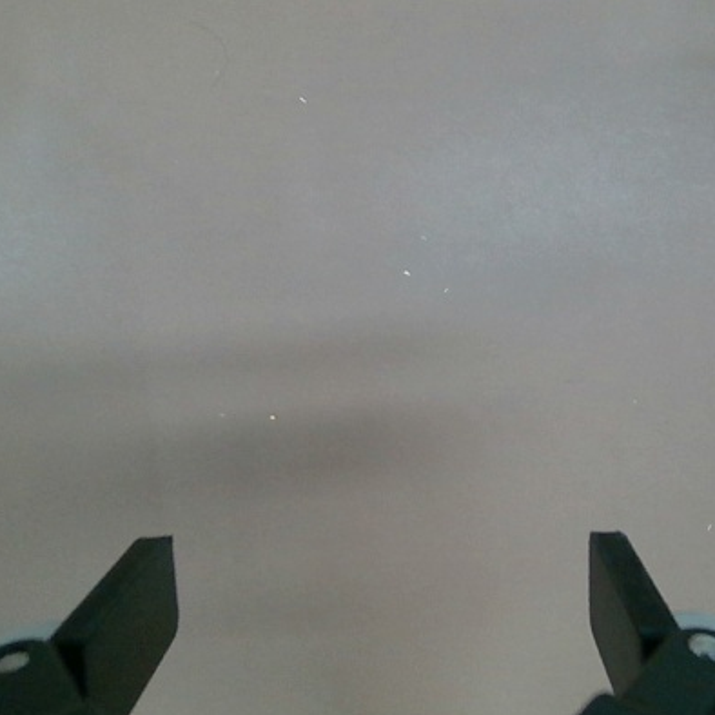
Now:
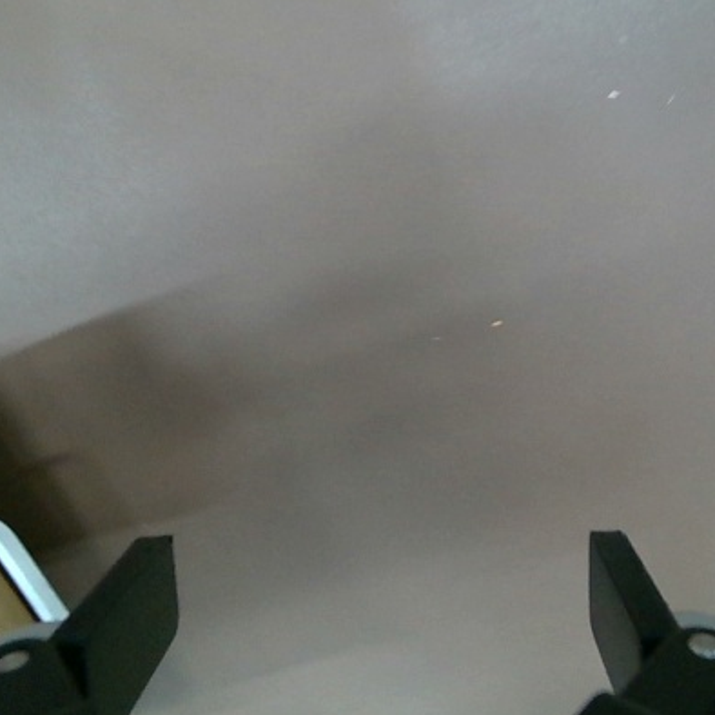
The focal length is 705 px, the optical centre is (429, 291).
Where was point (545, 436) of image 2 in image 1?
[283, 526]
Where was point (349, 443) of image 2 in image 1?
[121, 484]
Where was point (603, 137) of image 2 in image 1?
[391, 300]
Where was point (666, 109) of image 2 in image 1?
[441, 296]
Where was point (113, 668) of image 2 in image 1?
on the gripper
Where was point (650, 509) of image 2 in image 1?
[351, 619]
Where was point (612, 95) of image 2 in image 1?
[405, 273]
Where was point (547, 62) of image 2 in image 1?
[366, 235]
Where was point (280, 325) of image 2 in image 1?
[102, 365]
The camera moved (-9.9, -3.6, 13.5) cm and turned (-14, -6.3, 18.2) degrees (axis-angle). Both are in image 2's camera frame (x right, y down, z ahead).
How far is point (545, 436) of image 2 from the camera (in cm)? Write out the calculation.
Same point in image 1: (283, 526)
Lens distortion: small
Corrected for the turn = (283, 526) rotated by (14, 6.3, -18.2) degrees = (416, 366)
Disparity in x = 416 - 545 = -129 px
Pixels from centre = 416 - 429 = -13 px
Depth = (focal length × move right - pixels from centre × move ahead) / disparity = (705 × (-9.9) - (-13) × 13.5) / (-129) = (-6979.5 - (-175.5)) / (-129) = -6804 / (-129) = 52.7 cm
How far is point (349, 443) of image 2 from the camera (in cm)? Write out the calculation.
Same point in image 1: (121, 484)
Lens distortion: small
Corrected for the turn = (121, 484) rotated by (14, 6.3, -18.2) degrees = (263, 373)
Disparity in x = 263 - 349 = -86 px
Pixels from centre = 263 - 429 = -166 px
Depth = (focal length × move right - pixels from centre × move ahead) / disparity = (705 × (-9.9) - (-166) × 13.5) / (-86) = (-6979.5 - (-2241)) / (-86) = -4738.5 / (-86) = 55.1 cm
